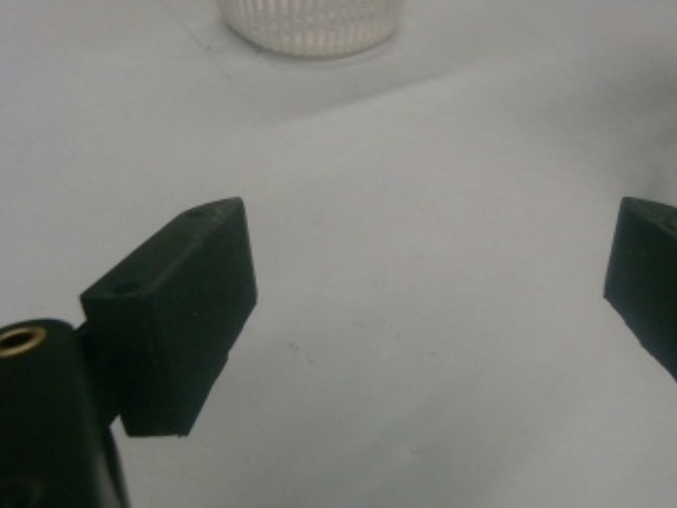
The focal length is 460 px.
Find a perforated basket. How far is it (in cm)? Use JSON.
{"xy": [297, 26], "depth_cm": 27.7}
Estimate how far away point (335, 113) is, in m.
0.27
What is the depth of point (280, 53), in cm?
29.8
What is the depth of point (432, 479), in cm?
16.1
